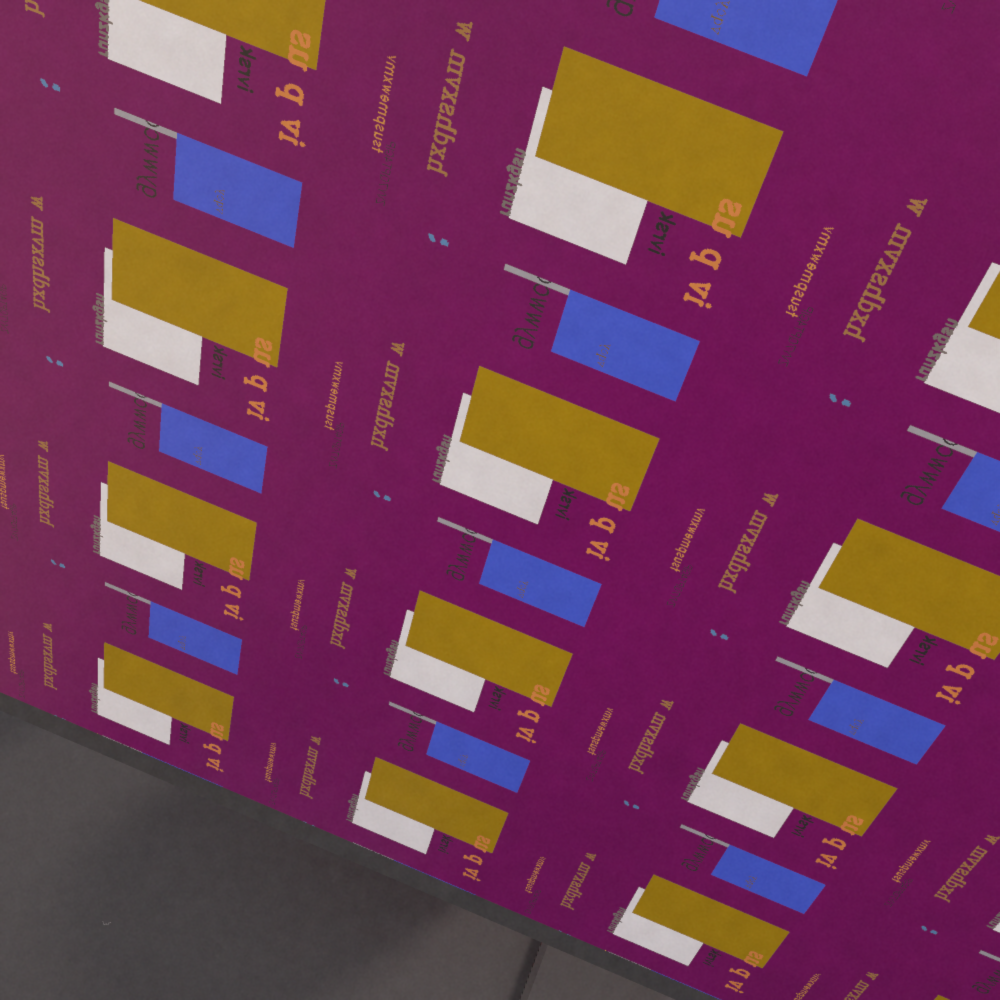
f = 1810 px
Please tell me the depth of pixel <140, 466> as seen from the camera. (in m) Answer in JSON.
=> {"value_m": 0.381}
For this photo, is pixel <841, 440> or pixel <706, 953> closer to the camera? Answer in JSON.
=> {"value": "pixel <841, 440>"}
Seen from the camera, which is farther off, pixel <208, 671> or pixel <921, 514>? Answer in JSON.
=> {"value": "pixel <208, 671>"}
Compute the depth of pixel <309, 551> in camera coordinates. (in m) Answer in JSON.
=> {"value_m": 0.382}
Distance, pixel <921, 514> to pixel <974, 285>? (in m) Answer in JSON.
=> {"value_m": 0.052}
